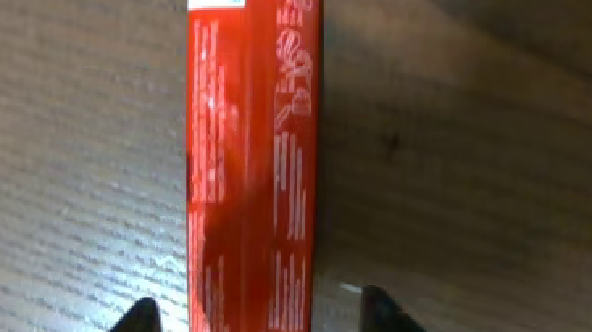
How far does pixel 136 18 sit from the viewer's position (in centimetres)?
12.4

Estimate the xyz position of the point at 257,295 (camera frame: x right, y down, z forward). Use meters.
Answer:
(-0.009, 0.029, 0.117)

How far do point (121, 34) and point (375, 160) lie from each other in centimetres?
6.8

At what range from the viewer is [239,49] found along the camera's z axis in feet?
0.374

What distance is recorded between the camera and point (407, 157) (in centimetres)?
12.3

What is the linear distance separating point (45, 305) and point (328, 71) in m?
0.091

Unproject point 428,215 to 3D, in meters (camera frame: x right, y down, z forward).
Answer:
(0.030, 0.011, 0.124)

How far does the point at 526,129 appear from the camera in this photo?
4.81 inches

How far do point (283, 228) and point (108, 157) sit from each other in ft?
0.153

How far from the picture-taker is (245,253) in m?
0.116

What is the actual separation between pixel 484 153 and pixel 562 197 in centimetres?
1.9

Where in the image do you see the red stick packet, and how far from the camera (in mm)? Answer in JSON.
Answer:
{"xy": [250, 166], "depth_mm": 115}

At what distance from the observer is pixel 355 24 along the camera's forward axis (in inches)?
4.81

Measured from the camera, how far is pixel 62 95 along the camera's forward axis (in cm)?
12.5

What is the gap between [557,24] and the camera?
0.121 meters
